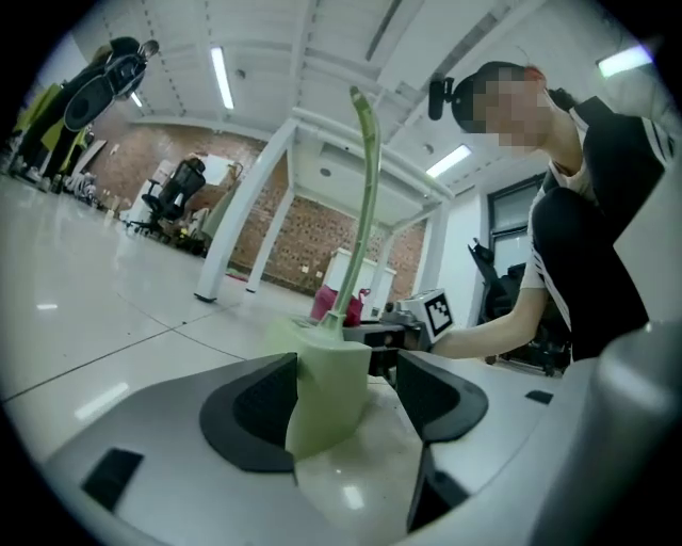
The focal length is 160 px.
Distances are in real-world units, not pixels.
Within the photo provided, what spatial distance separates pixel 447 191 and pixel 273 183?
2823mm

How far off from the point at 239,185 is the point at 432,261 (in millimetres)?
2731

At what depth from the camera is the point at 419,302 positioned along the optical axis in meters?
0.22

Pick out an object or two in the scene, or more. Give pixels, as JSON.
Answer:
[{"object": "holder", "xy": [326, 389]}]

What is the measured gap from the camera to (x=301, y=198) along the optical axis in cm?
263.1

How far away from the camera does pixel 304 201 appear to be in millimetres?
2649

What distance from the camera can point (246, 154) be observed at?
2.33 metres

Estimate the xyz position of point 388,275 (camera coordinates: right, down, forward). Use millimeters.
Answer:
(683, 25, 2671)

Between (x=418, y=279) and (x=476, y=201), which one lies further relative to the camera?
(x=418, y=279)

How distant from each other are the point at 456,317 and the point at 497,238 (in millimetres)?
1503

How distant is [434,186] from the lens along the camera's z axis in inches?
25.12

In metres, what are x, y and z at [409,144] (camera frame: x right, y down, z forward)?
(1.085, -2.281, 2.287)

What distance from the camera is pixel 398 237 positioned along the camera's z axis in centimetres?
322.0

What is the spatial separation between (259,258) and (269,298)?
0.788 ft

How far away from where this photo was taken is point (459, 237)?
2.50 meters

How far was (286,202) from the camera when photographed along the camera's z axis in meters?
0.94

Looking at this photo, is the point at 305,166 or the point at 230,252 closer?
the point at 230,252

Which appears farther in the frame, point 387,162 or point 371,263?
point 371,263
